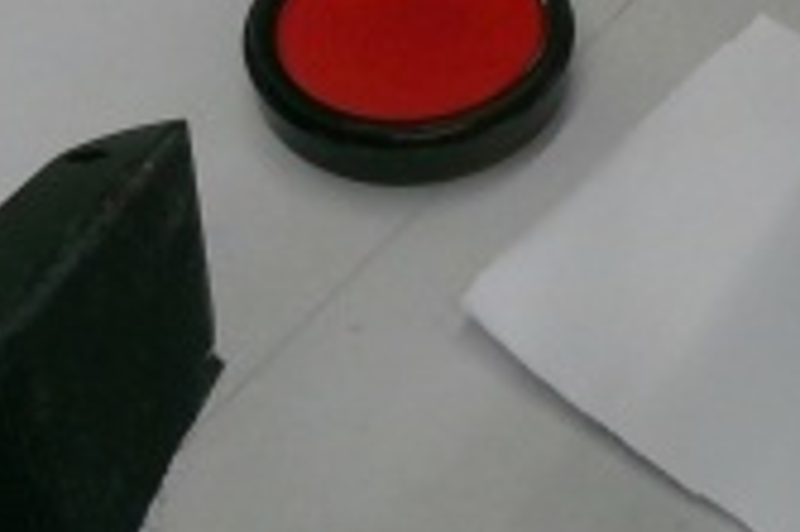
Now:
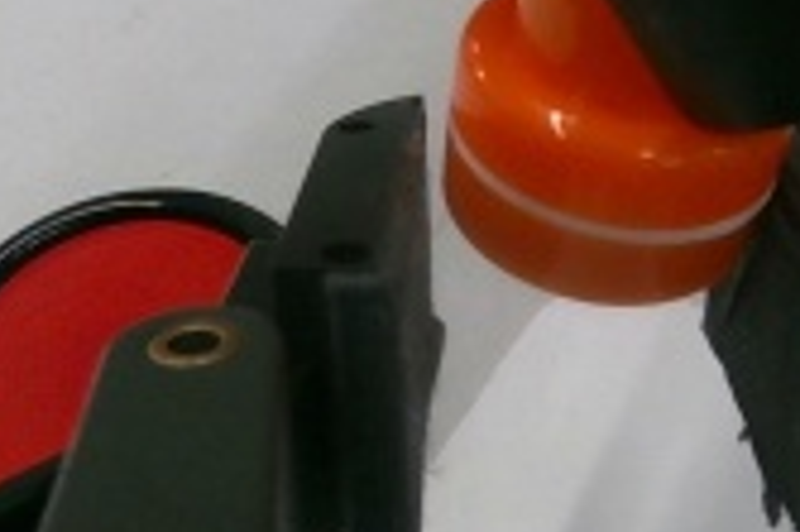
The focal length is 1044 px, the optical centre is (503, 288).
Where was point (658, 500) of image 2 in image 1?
[799, 185]
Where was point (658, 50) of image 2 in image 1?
moved
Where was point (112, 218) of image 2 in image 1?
out of view
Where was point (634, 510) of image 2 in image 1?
[780, 189]
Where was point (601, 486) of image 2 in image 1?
[755, 171]
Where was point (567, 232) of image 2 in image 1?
moved
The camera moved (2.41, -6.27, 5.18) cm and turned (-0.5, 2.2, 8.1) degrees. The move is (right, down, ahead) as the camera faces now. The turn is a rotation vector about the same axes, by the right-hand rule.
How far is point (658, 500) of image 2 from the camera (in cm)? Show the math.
Match in image 1: (799, 185)
Lens distortion: small
With the camera's turn undone = (799, 185) rotated by (0.5, -2.2, -8.1) degrees = (739, 139)
Disparity in y = 139 - 500 = -361 px
Pixels from centre = 139 - 288 = -149 px
Depth = (focal length * move down - pixels from centre * move ahead) / disparity = (1044 * (-6.27) - (-149) * 5.18) / (-361) = (-6545.88 - (-771.82)) / (-361) = -5774.06 / (-361) = 16.0 cm
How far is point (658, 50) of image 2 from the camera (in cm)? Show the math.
Match in image 1: it moved, so can't triangulate
Depth ≈ 6.5 cm
